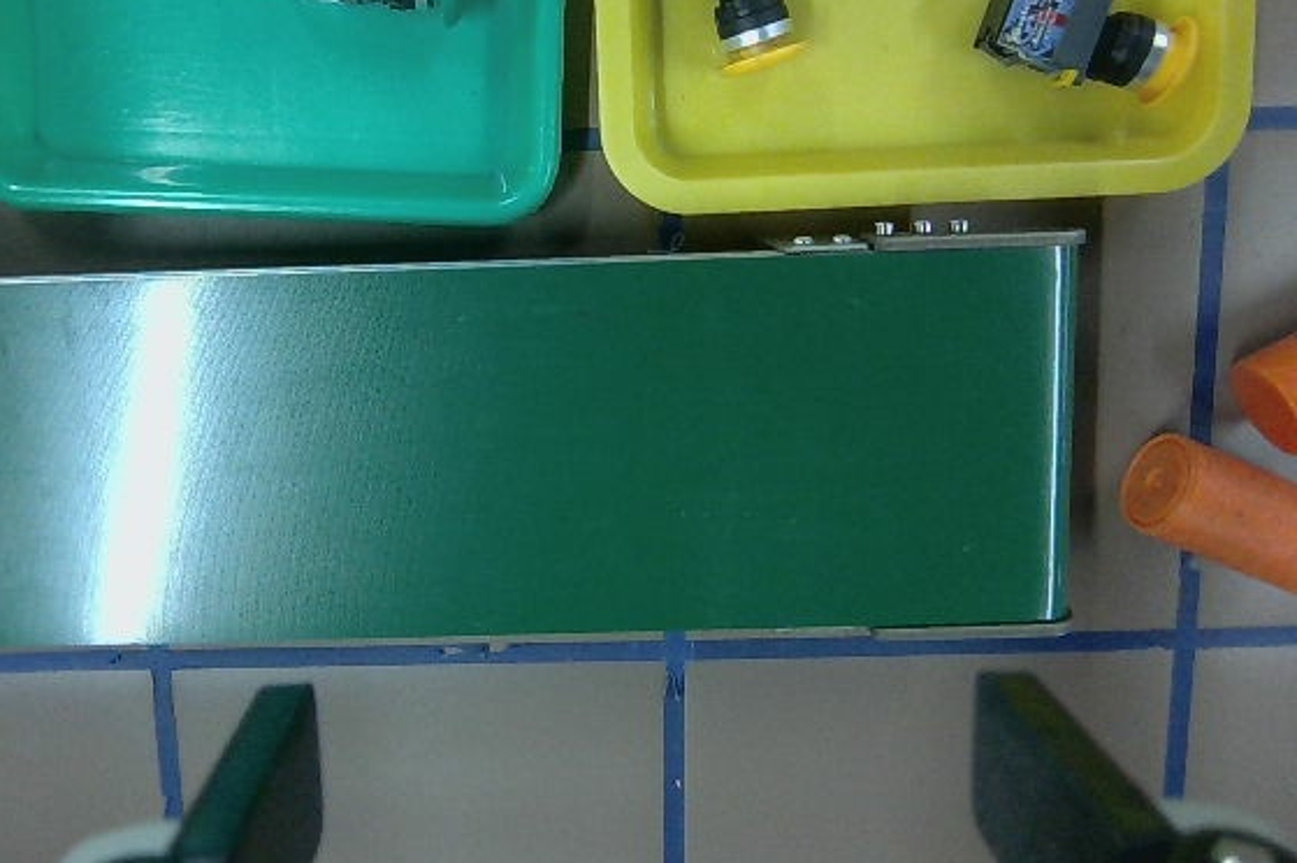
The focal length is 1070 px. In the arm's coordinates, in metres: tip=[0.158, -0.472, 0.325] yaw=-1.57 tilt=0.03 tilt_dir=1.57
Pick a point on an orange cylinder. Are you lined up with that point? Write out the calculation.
Orange cylinder: at (1196, 497)
Spot straight below the gripper: (614, 401)
Gap right in the image: about 0.245 m
Gap up in the image: about -0.050 m
Image right, in the arm's axes = (cos(yaw), sin(yaw)) = (cos(-1.57), sin(-1.57)) = (0.001, -1.000)
Image up, in the arm's axes = (-sin(yaw), cos(yaw)) = (1.000, 0.001)
Move = gap right * image right + gap up * image up = 0.245 * (0.001, -1.000) + (-0.050) * (1.000, 0.001) = (-0.050, -0.245) m
Goal = tip + move = (0.158, -0.472) + (-0.050, -0.245) = (0.108, -0.717) m
Distance to move = sqrt((-0.050)^2 + (-0.245)^2) = 0.250 m
Lined up (within 0.02 m)? 0.250 >= 0.02, so no
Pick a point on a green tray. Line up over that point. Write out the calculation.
Green tray: at (133, 75)
Spot straight below the gripper: (614, 401)
Gap right in the image: about -0.207 m
Gap up in the image: about 0.135 m
Image right, in the arm's axes = (cos(yaw), sin(yaw)) = (cos(-1.57), sin(-1.57)) = (0.001, -1.000)
Image up, in the arm's axes = (-sin(yaw), cos(yaw)) = (1.000, 0.001)
Move = gap right * image right + gap up * image up = -0.207 * (0.001, -1.000) + 0.135 * (1.000, 0.001) = (0.135, 0.207) m
Goal = tip + move = (0.158, -0.472) + (0.135, 0.207) = (0.293, -0.265) m
Distance to move = sqrt(0.135^2 + 0.207^2) = 0.247 m
Lined up before the move (within 0.02 m)? 0.247 >= 0.02, so no
